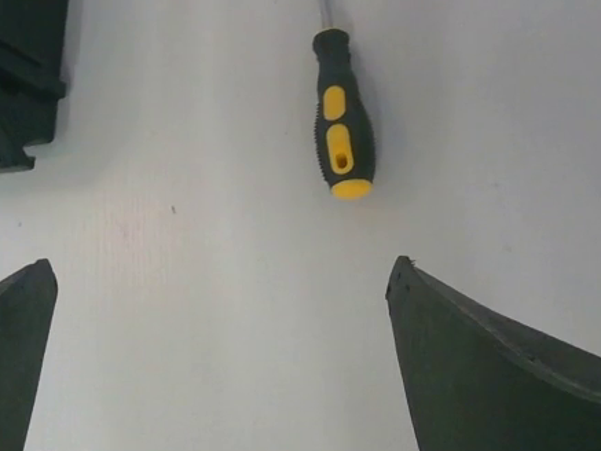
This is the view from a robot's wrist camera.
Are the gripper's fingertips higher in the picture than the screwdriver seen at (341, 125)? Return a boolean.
false
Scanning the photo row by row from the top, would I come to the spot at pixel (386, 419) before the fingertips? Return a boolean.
false
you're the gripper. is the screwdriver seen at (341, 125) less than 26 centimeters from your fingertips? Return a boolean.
true
